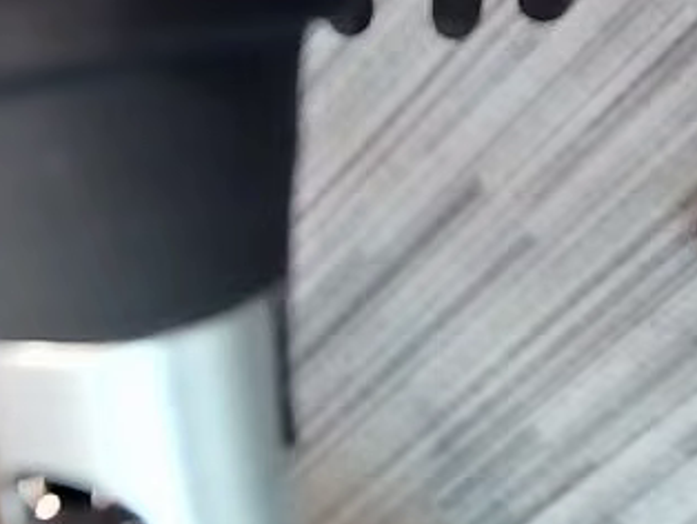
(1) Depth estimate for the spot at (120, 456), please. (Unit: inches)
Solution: 2.1
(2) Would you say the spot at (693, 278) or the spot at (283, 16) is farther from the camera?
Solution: spot at (693, 278)
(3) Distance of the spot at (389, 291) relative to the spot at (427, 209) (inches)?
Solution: 3.4
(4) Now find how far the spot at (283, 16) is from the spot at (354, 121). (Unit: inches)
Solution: 24.0
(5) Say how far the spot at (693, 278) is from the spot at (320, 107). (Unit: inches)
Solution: 14.5
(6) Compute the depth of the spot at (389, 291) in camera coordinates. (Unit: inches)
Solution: 25.0
